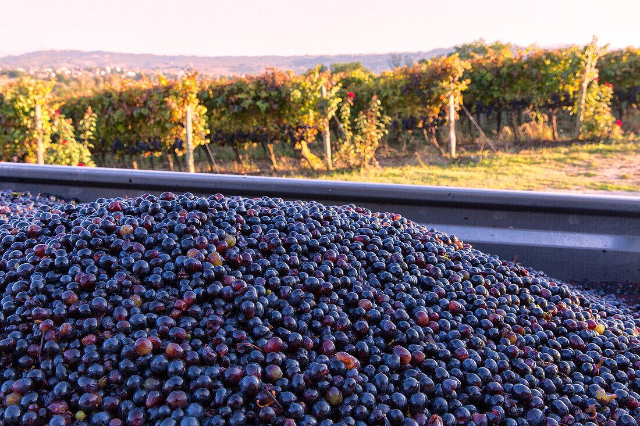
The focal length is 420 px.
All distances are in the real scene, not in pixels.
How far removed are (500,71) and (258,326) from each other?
1034 cm

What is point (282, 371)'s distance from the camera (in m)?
0.88

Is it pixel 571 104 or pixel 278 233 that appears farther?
pixel 571 104

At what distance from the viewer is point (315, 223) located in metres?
1.31

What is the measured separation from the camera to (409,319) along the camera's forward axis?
107 centimetres

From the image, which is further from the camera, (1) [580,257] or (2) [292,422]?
(1) [580,257]

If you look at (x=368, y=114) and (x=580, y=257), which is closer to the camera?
(x=580, y=257)

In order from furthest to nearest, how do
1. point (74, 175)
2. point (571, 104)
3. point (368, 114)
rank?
1. point (571, 104)
2. point (368, 114)
3. point (74, 175)

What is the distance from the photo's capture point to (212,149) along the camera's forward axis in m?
9.91

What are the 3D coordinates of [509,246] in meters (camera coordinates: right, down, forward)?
(0.81, 0.14, 1.80)

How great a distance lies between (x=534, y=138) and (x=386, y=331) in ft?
30.5

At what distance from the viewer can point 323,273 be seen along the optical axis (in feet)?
3.68

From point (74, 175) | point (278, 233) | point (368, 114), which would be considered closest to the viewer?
point (278, 233)

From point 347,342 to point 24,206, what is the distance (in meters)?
1.74

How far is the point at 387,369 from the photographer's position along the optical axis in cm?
94

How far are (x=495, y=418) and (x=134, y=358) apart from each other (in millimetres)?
758

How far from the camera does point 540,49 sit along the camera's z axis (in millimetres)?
9398

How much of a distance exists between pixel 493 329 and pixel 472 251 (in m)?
0.50

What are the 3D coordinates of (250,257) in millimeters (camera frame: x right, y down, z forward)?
(-184, 117, 1117)

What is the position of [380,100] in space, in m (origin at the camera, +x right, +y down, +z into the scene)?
(1.17, -2.18, 8.18)

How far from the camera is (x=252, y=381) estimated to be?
820 millimetres

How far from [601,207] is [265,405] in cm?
160

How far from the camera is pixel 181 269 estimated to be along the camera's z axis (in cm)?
104
